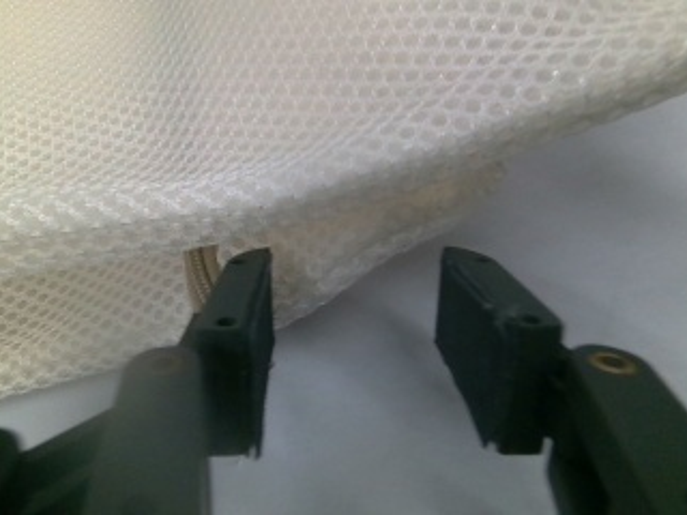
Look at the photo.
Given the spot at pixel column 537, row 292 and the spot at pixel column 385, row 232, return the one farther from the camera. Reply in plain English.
I think the spot at pixel column 537, row 292.
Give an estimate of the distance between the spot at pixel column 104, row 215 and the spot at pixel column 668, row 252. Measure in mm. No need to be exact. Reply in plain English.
148 millimetres
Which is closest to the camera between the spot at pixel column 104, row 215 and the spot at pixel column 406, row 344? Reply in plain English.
Pretty sure it's the spot at pixel column 104, row 215.
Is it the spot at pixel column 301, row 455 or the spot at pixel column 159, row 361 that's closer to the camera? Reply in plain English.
Closer: the spot at pixel column 159, row 361
